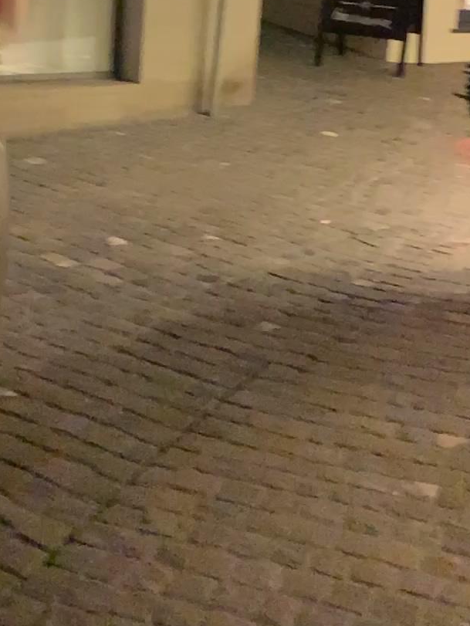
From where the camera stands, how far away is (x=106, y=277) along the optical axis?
4.21 metres

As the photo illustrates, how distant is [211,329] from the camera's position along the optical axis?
12.4ft

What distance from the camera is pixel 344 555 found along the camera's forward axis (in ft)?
8.36

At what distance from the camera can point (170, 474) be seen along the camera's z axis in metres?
2.86

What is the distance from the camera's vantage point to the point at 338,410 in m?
3.25
